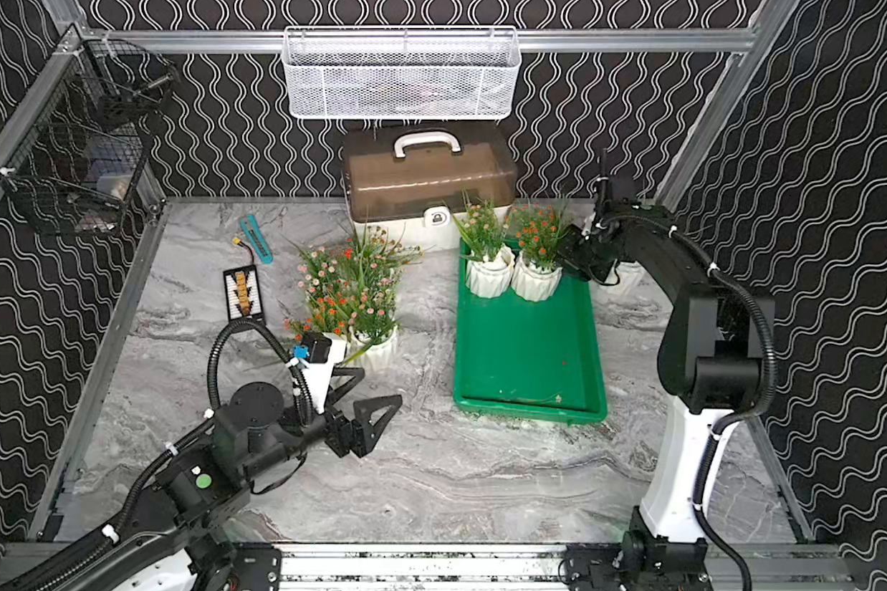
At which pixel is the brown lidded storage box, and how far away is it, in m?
(412, 180), 0.968 m
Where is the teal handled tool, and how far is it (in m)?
(264, 249), 1.128 m
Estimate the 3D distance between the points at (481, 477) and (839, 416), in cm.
52.2
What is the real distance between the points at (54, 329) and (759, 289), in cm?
101.3
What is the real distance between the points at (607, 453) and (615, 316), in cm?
27.8
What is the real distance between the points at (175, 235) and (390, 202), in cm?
48.1
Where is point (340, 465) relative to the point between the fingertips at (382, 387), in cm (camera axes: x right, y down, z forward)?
-6.7, 16.0, 13.7
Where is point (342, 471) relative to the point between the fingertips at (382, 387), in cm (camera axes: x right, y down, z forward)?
-6.4, 16.7, 13.2
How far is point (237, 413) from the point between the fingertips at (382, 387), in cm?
22.5
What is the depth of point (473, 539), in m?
0.793
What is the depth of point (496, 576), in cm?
77.0
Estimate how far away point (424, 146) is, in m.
1.035
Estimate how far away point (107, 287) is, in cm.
107.7
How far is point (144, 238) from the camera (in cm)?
121.8
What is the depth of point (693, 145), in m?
1.117
